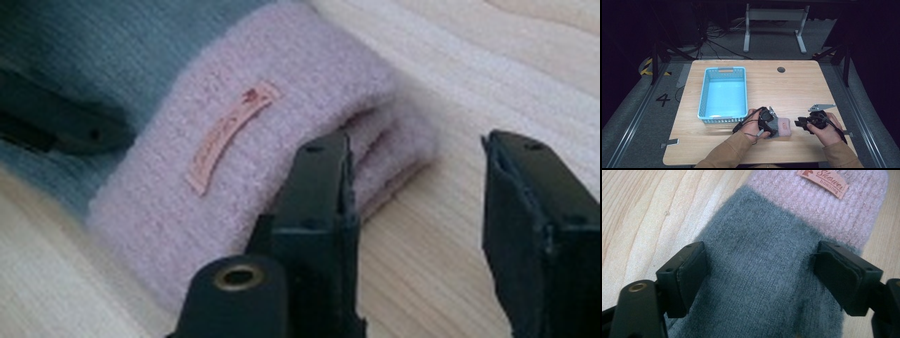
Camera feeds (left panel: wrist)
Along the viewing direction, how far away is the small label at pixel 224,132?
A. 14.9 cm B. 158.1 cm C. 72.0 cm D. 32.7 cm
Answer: A. 14.9 cm
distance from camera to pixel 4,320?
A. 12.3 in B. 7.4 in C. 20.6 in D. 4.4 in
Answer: B. 7.4 in
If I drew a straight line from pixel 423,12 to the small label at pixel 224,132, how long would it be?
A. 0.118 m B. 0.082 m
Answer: B. 0.082 m
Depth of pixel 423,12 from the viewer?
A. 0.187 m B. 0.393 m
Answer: A. 0.187 m
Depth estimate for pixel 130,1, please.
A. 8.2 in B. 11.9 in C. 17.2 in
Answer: A. 8.2 in
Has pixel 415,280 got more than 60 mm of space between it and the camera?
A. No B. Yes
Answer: B. Yes
